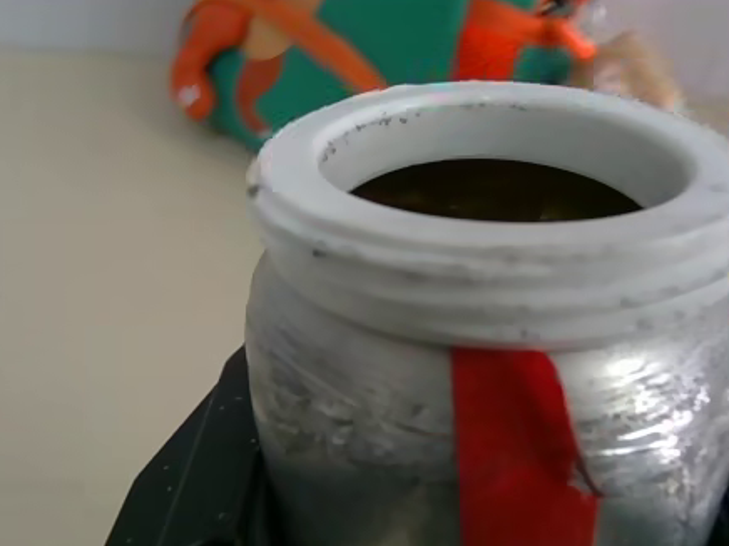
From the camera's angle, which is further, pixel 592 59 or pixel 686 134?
pixel 592 59

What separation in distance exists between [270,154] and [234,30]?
1.185 feet

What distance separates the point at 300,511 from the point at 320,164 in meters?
0.033

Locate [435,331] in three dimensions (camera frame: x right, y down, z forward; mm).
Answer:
(6, 5, 52)

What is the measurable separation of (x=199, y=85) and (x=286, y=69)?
2.41 inches

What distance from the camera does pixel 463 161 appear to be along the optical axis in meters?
0.071

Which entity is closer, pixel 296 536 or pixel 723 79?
pixel 296 536

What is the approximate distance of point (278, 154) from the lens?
61mm

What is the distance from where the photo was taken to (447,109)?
6.8 cm

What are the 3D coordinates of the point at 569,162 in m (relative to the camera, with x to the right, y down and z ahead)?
(0.022, -0.012, 0.069)

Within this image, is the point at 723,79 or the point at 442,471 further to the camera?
the point at 723,79

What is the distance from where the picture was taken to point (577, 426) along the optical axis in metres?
0.052

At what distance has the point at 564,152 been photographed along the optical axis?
69mm

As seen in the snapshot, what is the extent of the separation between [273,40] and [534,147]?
0.335 metres

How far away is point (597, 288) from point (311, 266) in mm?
23

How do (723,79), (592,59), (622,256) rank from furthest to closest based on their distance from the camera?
(723,79)
(592,59)
(622,256)

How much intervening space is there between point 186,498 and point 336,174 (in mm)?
34

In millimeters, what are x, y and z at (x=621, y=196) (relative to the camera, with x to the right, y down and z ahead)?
(26, -8, 65)

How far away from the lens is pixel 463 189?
0.073m

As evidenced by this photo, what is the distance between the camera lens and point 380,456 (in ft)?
0.179

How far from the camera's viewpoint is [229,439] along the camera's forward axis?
0.222ft

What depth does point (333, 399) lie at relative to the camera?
0.056 metres

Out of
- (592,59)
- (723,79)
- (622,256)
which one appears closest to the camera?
(622,256)
